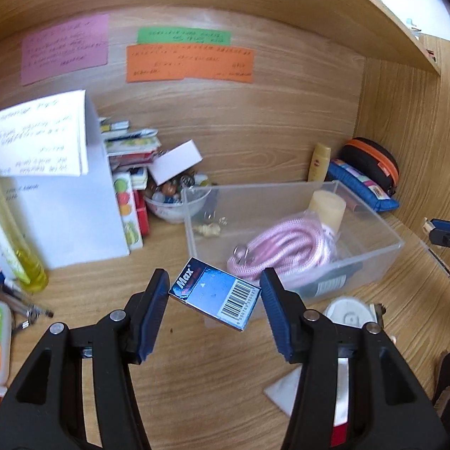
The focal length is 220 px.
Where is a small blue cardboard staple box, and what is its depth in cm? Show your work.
Position in the image: (215, 298)
Edge pixels: (178, 276), (253, 311)
Size in the image = sqrt((253 - 178)**2 + (311 - 276)**2) = 83 px
Actual size ~ 4.5 cm
Distance from the camera = focal length * actual size / size in the image = 220 * 4.5 / 83 = 11.9 cm
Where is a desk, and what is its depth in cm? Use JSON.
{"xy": [216, 379], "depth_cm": 15.6}
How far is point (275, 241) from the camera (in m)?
0.24
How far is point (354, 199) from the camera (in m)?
0.28
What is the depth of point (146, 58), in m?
0.25
